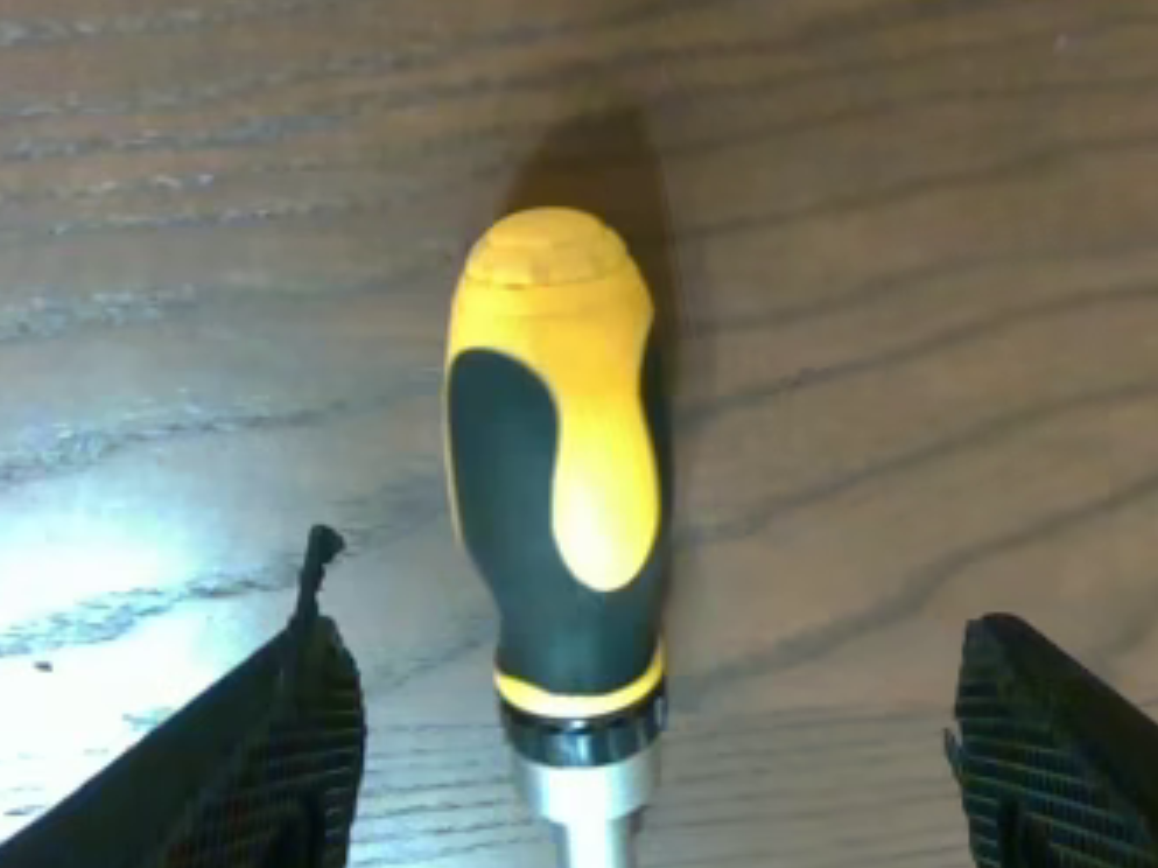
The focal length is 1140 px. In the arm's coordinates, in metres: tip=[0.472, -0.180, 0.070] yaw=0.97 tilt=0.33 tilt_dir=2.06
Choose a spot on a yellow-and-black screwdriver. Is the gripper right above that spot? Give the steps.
Yellow-and-black screwdriver: pixel (558, 418)
Where the gripper would land: (592, 520)
Offset right in the image: about -0.004 m
Offset up in the image: about 0.013 m
Image right, in the arm's axes = (cos(yaw), sin(yaw)) = (cos(0.97), sin(0.97)) = (0.565, 0.825)
Image up, in the arm's axes = (-sin(yaw), cos(yaw)) = (-0.825, 0.565)
Move = offset right * image right + offset up * image up = -0.004 * (0.565, 0.825) + 0.013 * (-0.825, 0.565) = (-0.013, 0.004) m
Target = tip + move = (0.472, -0.180) + (-0.013, 0.004) = (0.459, -0.176) m
Length of the move = sqrt((-0.013)^2 + 0.004^2) = 0.014 m
Lined up (within 0.02 m)? 0.014 < 0.02, so yes
